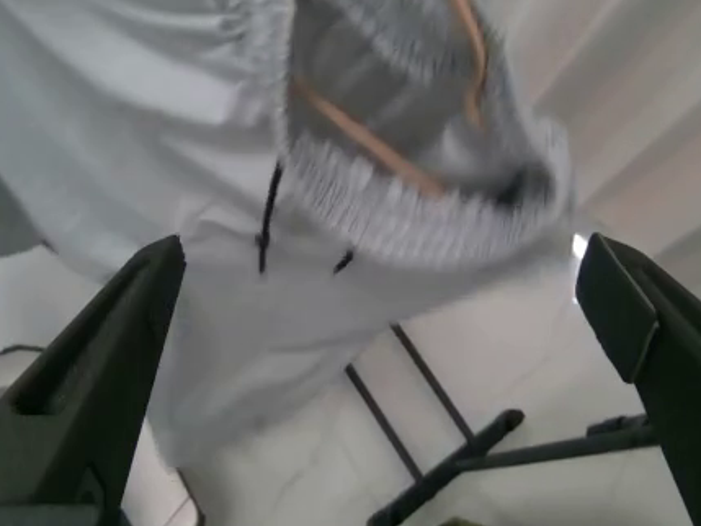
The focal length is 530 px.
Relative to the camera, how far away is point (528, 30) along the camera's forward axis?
1.250 meters

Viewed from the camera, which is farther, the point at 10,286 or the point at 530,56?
the point at 530,56

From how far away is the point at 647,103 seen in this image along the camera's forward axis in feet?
3.594

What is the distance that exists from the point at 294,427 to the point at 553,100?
0.954 m

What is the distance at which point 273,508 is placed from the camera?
0.964 metres

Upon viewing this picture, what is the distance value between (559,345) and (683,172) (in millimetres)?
462

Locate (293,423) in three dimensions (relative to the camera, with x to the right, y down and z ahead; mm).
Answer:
(-115, 317, 1035)

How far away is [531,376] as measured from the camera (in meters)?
1.211

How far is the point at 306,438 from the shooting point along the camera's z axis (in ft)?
3.377

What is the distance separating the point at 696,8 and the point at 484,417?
88.0 centimetres

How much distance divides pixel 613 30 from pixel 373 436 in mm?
965

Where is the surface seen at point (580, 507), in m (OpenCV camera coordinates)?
(0.486, 0.517, 1.111)

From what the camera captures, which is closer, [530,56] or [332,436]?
[332,436]

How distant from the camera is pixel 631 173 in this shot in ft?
3.893

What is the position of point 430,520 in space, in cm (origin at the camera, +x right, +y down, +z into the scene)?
(15.4, 50.2, 102.3)

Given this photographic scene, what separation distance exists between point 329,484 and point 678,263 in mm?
871

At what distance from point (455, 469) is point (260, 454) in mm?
375

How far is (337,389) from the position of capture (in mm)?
1085

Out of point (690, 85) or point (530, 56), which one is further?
point (530, 56)

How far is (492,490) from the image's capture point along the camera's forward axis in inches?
42.48

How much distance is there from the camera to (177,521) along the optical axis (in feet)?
2.287
